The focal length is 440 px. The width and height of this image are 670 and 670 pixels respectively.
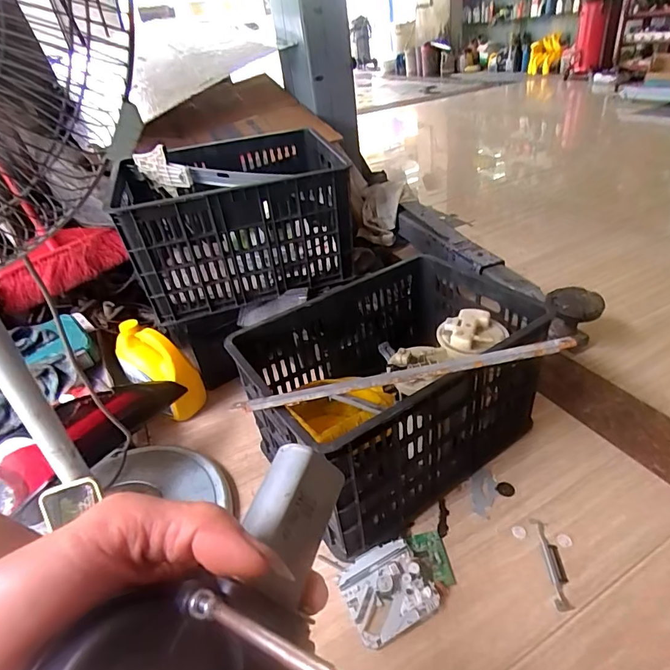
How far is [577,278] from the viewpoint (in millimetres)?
1325

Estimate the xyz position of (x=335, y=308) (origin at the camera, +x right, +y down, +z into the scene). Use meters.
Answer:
(0.001, -0.055, 0.889)

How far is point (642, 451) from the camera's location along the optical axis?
0.802 m

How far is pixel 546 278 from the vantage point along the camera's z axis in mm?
1346

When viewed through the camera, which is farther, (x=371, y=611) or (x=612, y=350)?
(x=612, y=350)

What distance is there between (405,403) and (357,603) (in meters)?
0.317

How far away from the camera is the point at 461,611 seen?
2.089 ft

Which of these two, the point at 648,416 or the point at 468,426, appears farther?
the point at 648,416

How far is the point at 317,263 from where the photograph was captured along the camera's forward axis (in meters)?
1.034

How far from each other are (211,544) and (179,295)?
84.9 cm

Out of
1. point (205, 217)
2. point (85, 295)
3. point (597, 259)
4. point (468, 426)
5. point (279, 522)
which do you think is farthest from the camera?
point (597, 259)

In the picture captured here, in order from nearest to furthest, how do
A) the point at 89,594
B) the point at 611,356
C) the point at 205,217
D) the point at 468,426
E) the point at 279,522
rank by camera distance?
the point at 89,594 → the point at 279,522 → the point at 468,426 → the point at 205,217 → the point at 611,356

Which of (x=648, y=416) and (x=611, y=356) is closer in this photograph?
(x=648, y=416)

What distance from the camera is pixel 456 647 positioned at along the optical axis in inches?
23.79

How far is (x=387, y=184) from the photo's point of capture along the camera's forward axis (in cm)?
174.8

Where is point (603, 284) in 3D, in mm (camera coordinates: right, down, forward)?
(809, -152, 1294)

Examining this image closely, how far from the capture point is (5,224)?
0.414m

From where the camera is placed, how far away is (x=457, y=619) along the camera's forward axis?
63.0cm

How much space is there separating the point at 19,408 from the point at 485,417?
700 millimetres

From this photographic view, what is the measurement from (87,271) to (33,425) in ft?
2.182

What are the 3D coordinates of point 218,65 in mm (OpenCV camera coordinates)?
(-384, -886, 1424)

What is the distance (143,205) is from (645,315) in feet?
4.040

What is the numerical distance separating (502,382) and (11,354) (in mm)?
715
